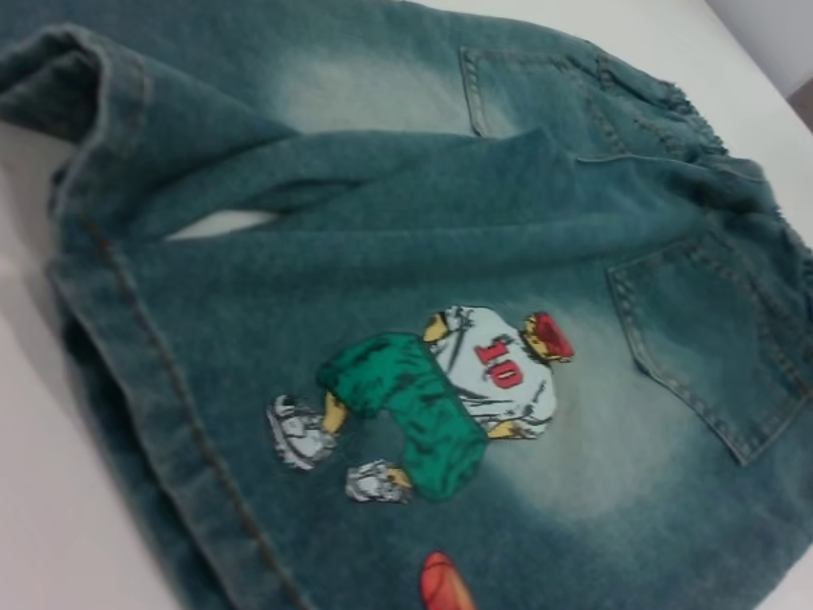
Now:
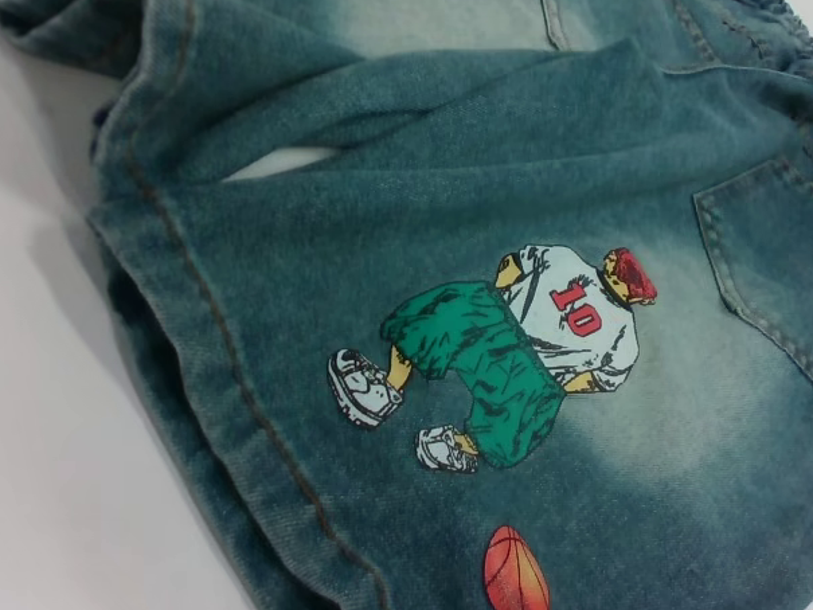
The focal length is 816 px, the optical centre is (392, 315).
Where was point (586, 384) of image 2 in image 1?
[508, 432]
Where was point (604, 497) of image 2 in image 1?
[526, 536]
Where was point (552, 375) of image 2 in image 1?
[477, 422]
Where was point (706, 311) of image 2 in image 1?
[619, 371]
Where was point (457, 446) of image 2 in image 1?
[389, 479]
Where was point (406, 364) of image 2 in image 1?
[340, 407]
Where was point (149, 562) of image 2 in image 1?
[93, 582]
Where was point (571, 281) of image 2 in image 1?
[494, 339]
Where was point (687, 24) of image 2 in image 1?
[600, 121]
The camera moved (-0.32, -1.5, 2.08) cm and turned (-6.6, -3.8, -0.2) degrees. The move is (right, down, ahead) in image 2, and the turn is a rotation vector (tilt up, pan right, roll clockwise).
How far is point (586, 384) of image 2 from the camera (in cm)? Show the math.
In image 1: (508, 432)
Lens distortion: small
Corrected for the turn = (508, 432) rotated by (6.6, 3.8, 0.2) degrees = (562, 338)
Disparity in y = 338 - 384 = -46 px
Pixels from centre = 338 - 315 = 23 px
Depth = (focal length × move down - pixels from centre × move ahead) / disparity = (816 × (-1.5) - 23 × 2.08) / (-46) = (-1224 - 47.84) / (-46) = -1271.84 / (-46) = 27.6 cm
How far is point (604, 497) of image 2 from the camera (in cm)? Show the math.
In image 1: (526, 536)
Lens distortion: small
Corrected for the turn = (526, 536) rotated by (6.6, 3.8, 0.2) degrees = (578, 440)
Disparity in y = 440 - 497 = -57 px
Pixels from centre = 440 - 315 = 125 px
Depth = (focal length × move down - pixels from centre × move ahead) / disparity = (816 × (-1.5) - 125 × 2.08) / (-57) = (-1224 - 260) / (-57) = -1484 / (-57) = 26.0 cm
